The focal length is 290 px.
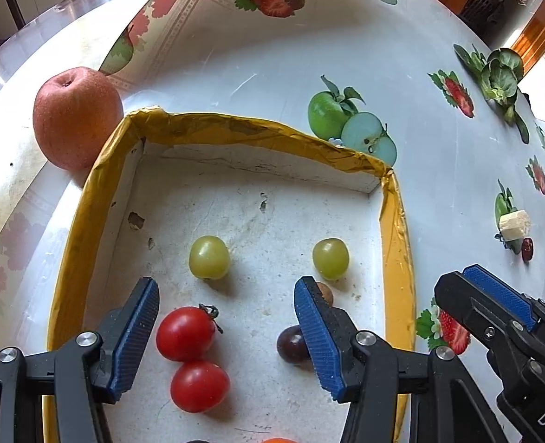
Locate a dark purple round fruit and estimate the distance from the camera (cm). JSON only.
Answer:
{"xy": [291, 344], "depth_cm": 14.9}

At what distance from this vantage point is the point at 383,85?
25.0 centimetres

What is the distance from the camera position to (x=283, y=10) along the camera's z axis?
240mm

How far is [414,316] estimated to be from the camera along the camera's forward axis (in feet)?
0.497

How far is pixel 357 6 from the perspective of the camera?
0.864ft

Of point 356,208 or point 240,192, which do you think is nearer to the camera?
point 240,192

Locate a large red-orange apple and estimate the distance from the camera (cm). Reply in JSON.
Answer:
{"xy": [78, 117], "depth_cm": 13.5}

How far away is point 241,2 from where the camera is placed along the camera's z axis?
22.7 centimetres

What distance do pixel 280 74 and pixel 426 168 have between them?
16.3cm

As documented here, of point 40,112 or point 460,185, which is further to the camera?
point 460,185

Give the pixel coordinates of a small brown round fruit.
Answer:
[324, 291]

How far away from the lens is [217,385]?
0.420ft

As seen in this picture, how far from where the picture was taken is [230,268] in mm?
175

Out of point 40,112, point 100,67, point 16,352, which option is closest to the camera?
point 16,352

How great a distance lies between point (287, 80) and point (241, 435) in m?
0.271

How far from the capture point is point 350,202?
0.213 metres

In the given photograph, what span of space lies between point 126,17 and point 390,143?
1.228 feet

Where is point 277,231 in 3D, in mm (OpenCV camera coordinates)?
(4, 7, 191)

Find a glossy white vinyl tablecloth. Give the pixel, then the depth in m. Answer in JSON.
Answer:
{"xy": [249, 90], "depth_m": 0.222}

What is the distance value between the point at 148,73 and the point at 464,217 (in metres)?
0.332

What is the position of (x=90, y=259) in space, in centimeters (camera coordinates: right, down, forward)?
(-9.4, 2.1, 12.6)
